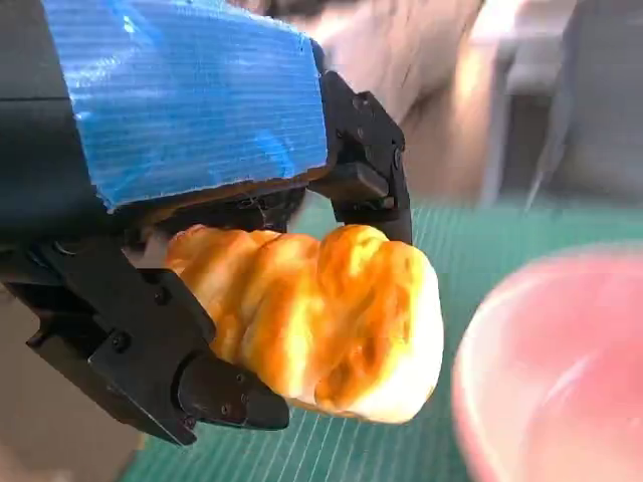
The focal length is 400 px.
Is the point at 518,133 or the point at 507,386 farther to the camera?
the point at 518,133

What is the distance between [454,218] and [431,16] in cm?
224.4

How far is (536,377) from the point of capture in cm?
24.5

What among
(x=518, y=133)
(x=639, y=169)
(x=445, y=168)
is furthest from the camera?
(x=445, y=168)

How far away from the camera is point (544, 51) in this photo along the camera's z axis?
0.999 metres

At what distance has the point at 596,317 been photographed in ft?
0.786

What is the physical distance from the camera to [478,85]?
9.018ft

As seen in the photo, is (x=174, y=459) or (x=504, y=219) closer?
(x=174, y=459)

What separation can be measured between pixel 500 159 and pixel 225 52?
1523 mm

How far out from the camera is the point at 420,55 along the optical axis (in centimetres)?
233.6

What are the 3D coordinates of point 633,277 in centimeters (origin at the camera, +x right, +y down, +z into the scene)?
(18.4, 2.0, 22.9)

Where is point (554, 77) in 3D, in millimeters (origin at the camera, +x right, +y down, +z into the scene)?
(625, -443, 1042)

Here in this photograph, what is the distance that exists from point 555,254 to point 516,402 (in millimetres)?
199

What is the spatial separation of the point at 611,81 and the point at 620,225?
26.44 inches

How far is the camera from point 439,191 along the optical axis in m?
1.780

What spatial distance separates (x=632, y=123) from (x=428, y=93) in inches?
81.17

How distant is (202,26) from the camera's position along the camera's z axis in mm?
61

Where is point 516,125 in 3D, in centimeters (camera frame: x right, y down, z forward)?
(63.0, -37.9, 125.1)

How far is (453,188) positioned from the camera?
1787 mm

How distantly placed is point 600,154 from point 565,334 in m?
0.916

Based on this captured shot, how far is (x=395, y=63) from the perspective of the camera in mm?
2067

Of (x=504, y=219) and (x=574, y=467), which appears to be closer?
(x=574, y=467)

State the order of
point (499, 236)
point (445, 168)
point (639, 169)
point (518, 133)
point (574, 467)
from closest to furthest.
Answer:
1. point (574, 467)
2. point (499, 236)
3. point (639, 169)
4. point (518, 133)
5. point (445, 168)
